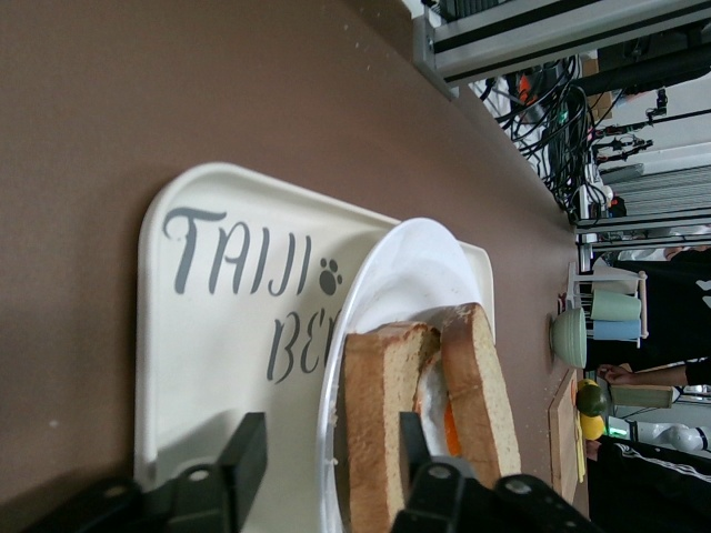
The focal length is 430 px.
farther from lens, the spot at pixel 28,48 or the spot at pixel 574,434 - The spot at pixel 574,434
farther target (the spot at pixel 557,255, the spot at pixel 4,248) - The spot at pixel 557,255
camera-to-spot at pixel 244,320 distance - 7 inches
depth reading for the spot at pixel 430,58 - 14 inches
